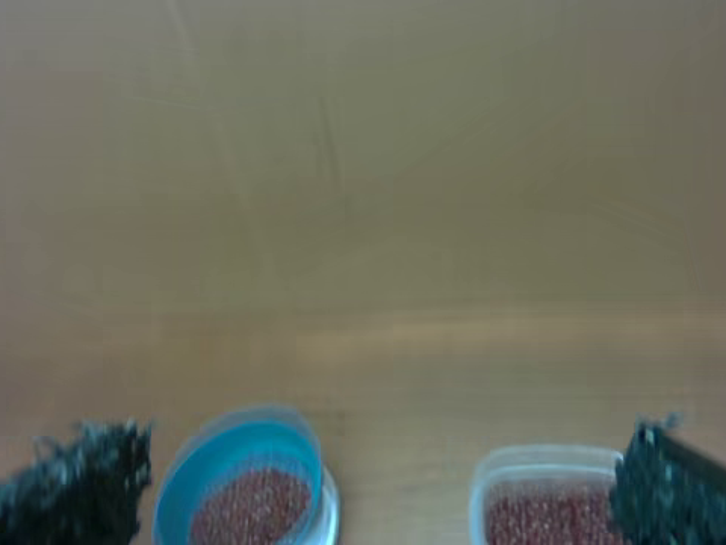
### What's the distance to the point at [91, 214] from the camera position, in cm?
72.8 cm

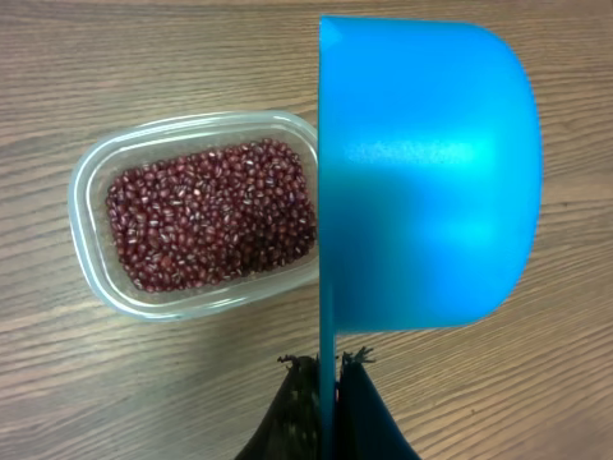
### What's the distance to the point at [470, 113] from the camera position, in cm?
8.2 cm

